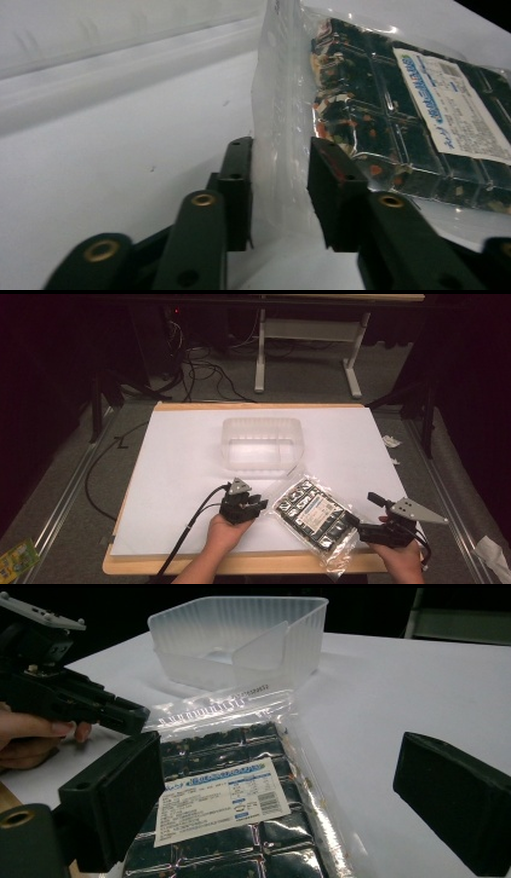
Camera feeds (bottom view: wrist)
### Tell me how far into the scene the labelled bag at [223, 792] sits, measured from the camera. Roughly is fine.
approximately 201 mm

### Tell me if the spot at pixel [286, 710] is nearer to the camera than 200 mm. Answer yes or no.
no

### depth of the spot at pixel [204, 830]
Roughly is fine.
approximately 177 mm

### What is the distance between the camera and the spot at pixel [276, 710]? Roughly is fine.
approximately 305 mm

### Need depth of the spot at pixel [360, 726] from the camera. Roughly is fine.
approximately 272 mm

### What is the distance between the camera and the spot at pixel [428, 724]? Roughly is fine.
approximately 261 mm

